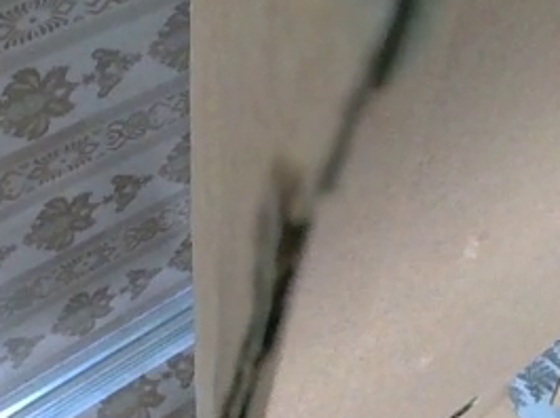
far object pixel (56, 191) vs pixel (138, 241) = pixel (138, 241)
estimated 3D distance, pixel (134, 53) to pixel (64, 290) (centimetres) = 25.8
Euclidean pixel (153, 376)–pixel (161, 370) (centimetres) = 1.1
